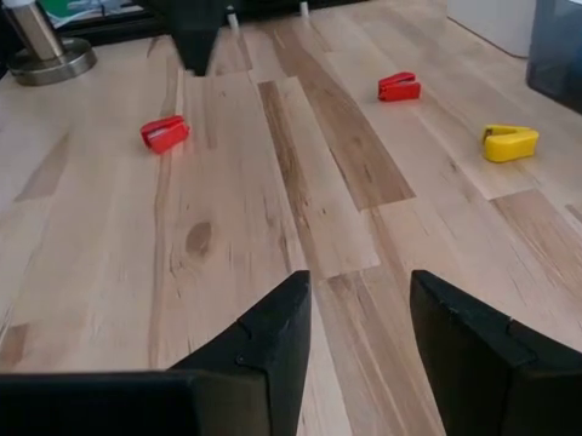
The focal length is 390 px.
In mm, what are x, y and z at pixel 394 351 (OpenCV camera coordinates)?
(53, 68, 194)

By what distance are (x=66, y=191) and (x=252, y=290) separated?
0.658ft

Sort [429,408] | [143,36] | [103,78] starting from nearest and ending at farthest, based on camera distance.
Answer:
[429,408]
[103,78]
[143,36]

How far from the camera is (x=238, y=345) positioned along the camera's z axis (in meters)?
0.066

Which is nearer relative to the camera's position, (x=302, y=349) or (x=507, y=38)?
(x=302, y=349)

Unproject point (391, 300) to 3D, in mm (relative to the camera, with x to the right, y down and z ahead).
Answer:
(56, 46, 215)

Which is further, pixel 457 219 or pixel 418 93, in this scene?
pixel 418 93

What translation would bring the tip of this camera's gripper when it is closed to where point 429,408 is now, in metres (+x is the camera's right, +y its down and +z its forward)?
(0.041, 0.068, 0.065)

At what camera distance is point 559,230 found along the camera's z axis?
23.1 cm

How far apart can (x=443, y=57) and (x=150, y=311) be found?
39.6 centimetres

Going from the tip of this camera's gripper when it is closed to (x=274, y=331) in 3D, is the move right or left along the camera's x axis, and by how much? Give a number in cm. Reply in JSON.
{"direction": "left", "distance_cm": 2.5}

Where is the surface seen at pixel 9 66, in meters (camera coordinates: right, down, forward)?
(-0.350, -0.190, 0.526)

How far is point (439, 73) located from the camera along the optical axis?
0.404m

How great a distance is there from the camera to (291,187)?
30.1cm

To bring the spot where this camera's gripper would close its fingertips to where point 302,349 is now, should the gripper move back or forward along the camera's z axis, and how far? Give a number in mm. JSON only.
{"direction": "back", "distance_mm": 20}

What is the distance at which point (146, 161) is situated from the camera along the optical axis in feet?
1.162

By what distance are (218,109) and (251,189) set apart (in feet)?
0.458

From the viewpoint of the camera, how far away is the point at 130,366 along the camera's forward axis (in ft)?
0.701

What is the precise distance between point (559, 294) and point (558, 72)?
0.777 feet

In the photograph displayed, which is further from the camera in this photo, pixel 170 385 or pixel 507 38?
pixel 507 38

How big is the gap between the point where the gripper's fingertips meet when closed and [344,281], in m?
0.124

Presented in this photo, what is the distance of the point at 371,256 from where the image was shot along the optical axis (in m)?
0.240

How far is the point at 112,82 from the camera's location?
49.0cm

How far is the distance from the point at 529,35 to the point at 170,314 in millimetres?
421

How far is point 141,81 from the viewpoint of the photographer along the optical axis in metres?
0.482

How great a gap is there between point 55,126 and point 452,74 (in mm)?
416

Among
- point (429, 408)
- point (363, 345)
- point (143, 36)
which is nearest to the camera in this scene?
point (429, 408)
